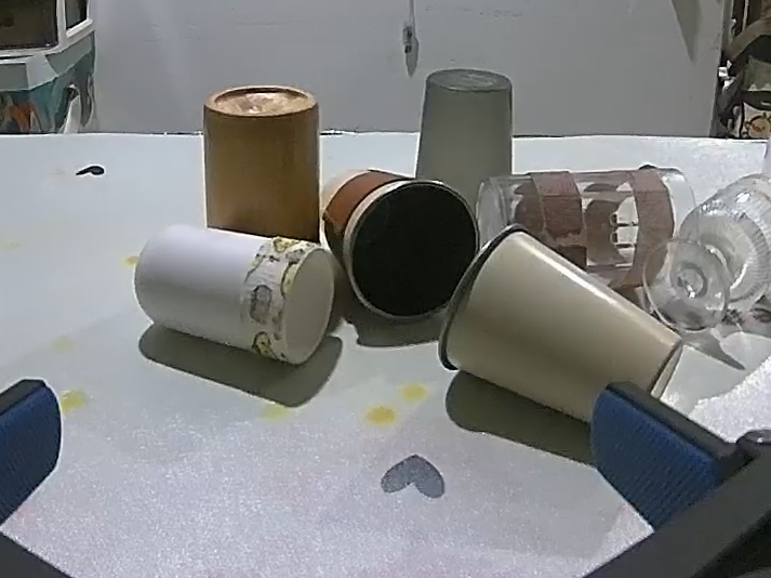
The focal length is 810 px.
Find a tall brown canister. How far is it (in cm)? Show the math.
Location: (258, 130)
Endpoints: (204, 162), (318, 162)
Size in pixels = 318 - 204 = 114 px
True size ≈ 6.4 cm
Depth = focal length * true size / size in pixels = 810 * 6.4 / 114 = 45.5 cm
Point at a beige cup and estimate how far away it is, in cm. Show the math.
Location: (529, 326)
Endpoints: (519, 394), (596, 280)
Size in pixels = sqrt((596 - 519)^2 + (394 - 280)^2) = 138 px
True size ≈ 6.4 cm
Depth = focal length * true size / size in pixels = 810 * 6.4 / 138 = 37.6 cm
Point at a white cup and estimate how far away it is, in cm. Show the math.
Location: (228, 287)
Endpoints: (134, 278), (332, 307)
Size in pixels = sqrt((332 - 134)^2 + (307 - 278)^2) = 200 px
True size ≈ 10.7 cm
Depth = focal length * true size / size in pixels = 810 * 10.7 / 200 = 43.3 cm
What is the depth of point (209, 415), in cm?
37.9
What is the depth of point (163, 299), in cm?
41.9
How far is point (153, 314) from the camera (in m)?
0.429
